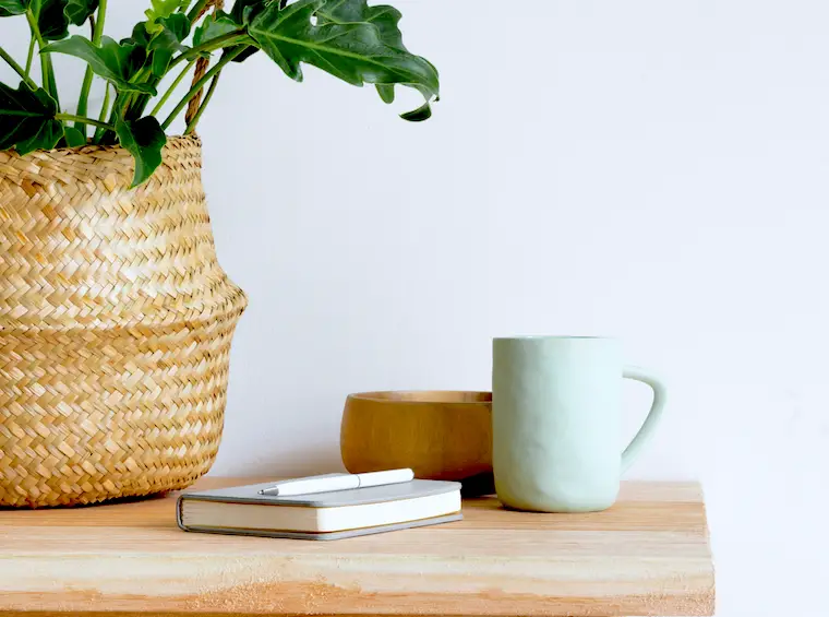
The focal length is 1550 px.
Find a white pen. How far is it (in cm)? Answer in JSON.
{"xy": [337, 483], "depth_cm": 97.9}
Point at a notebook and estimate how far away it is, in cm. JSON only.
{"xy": [320, 510], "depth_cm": 92.3}
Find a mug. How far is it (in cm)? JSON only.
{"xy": [562, 422], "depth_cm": 101.8}
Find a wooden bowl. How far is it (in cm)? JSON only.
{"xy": [419, 434], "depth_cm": 109.3}
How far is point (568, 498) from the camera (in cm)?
102.0
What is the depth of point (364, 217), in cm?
128.3
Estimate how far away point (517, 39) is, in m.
1.265
